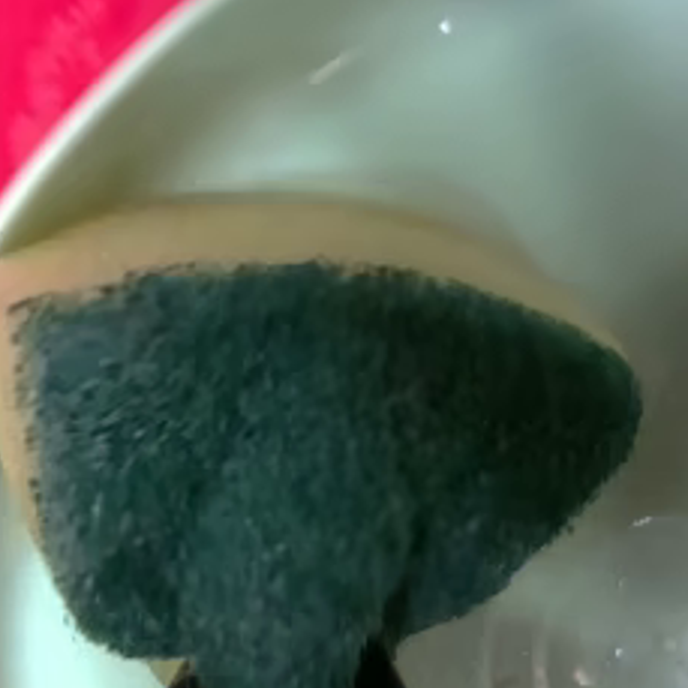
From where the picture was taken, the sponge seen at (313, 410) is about 80 mm away.
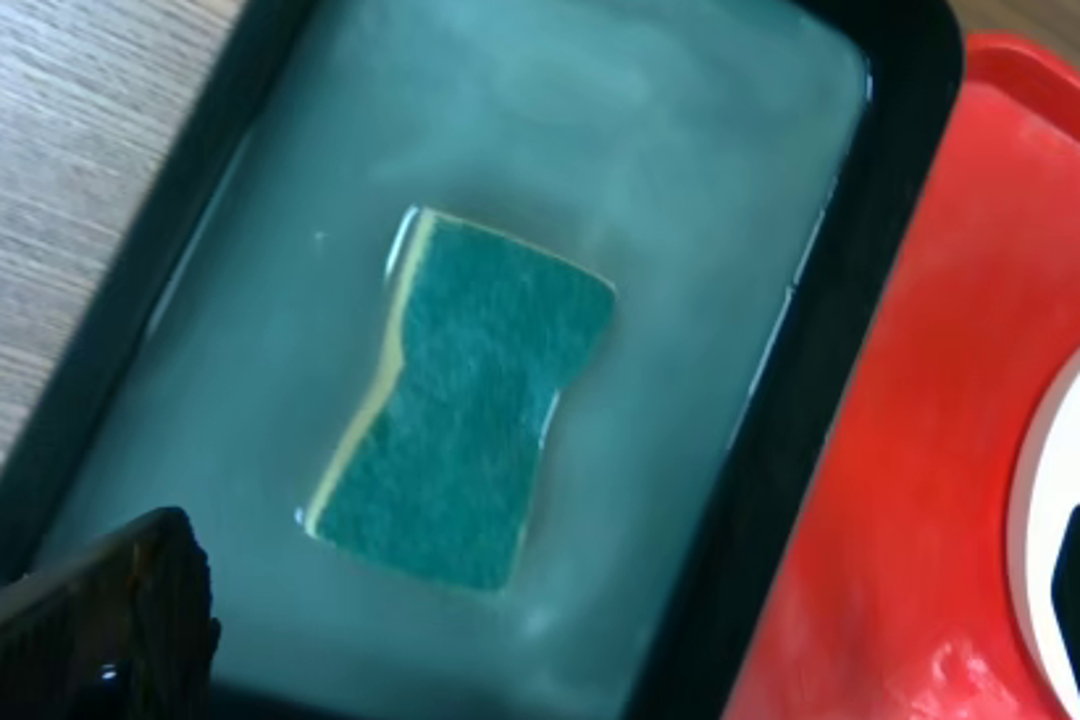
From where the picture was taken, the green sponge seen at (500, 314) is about 225 mm away.
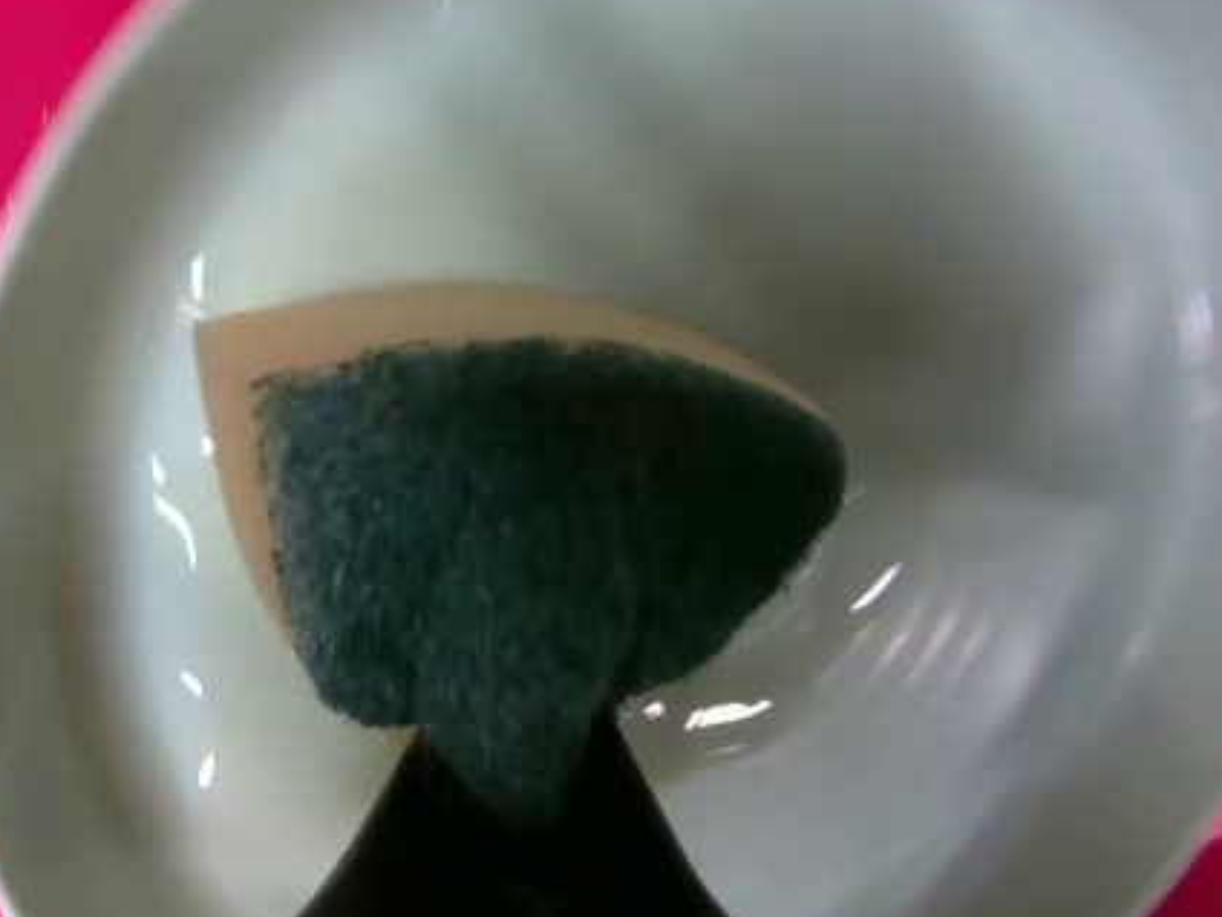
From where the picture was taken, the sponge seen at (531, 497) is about 80 mm away.
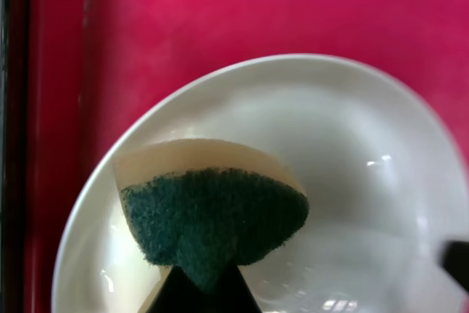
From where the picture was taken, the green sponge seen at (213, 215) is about 78 mm away.
